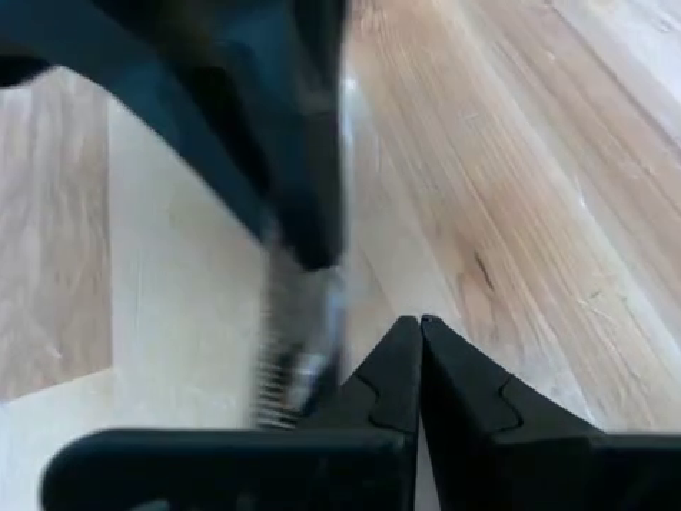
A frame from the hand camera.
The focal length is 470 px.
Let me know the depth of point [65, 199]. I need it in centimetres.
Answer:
14.4
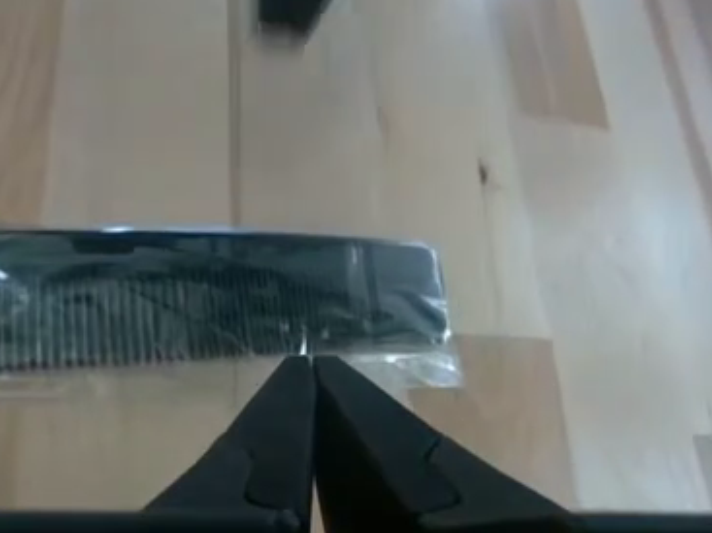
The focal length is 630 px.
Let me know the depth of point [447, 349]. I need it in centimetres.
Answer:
16.7
